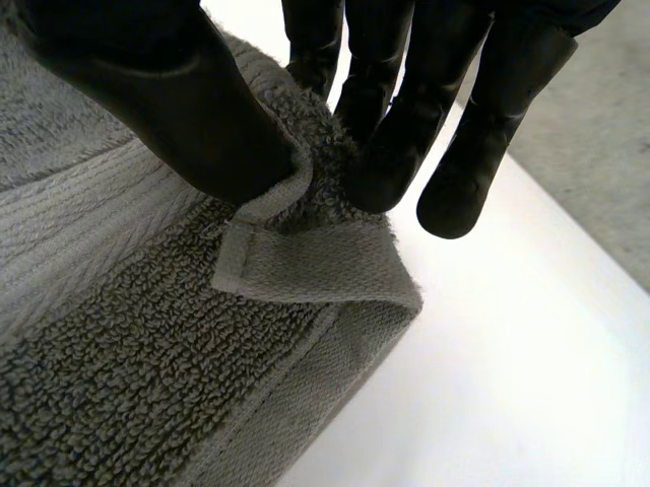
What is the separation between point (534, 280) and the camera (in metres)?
0.328

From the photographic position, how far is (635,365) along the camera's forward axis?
333 millimetres

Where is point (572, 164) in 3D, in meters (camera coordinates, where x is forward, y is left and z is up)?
(0.483, -0.305, 0.092)

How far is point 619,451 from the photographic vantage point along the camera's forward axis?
0.812 ft

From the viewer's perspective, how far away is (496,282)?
0.961 feet

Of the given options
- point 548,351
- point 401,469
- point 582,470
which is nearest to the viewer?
point 401,469

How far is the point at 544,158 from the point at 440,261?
12.74 inches

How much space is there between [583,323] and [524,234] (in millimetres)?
93

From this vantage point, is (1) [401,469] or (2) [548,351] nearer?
(1) [401,469]

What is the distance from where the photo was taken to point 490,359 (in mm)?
234

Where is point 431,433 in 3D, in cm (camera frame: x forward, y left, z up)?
(18.0, -5.0, -8.8)

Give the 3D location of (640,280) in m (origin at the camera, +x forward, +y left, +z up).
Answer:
(0.478, -0.384, -0.049)

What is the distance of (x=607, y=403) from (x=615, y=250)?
0.928ft

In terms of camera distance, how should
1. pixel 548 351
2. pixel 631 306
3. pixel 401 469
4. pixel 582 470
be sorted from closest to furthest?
pixel 401 469
pixel 582 470
pixel 548 351
pixel 631 306

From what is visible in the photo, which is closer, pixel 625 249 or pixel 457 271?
pixel 457 271

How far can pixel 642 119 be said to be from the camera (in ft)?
1.410

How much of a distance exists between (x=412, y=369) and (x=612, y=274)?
380 mm

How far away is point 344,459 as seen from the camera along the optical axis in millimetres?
153

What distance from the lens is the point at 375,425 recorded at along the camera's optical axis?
16.8cm

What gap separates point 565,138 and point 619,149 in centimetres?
5.6

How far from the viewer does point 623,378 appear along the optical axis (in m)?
0.307

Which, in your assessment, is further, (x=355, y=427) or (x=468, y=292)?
(x=468, y=292)

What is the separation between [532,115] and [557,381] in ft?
1.175
